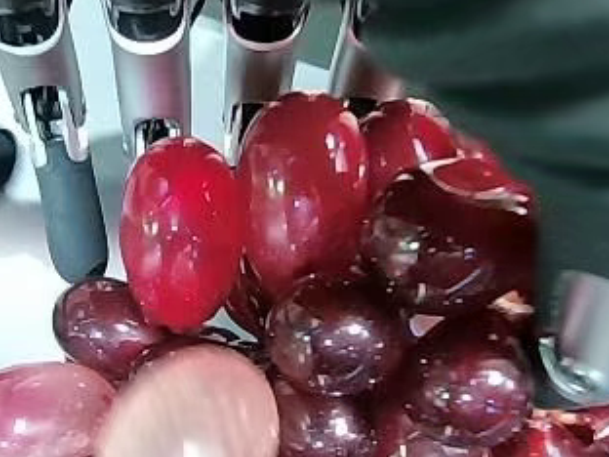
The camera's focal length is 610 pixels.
* **the spot at pixel (594, 452) depth value:** 112 mm.
* **depth at the spot at pixel (465, 139):** 109 mm.
* **distance from camera to the spot at pixel (352, 22):** 124 mm.
* **the spot at pixel (418, 206) depth from viewpoint:** 97 mm.
